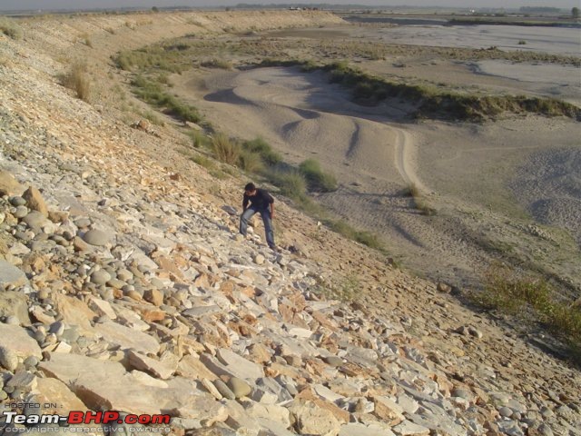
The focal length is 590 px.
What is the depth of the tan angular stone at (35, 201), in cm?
610.5
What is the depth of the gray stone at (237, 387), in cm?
462.5
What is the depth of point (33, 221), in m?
5.84
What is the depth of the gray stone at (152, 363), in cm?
427.0
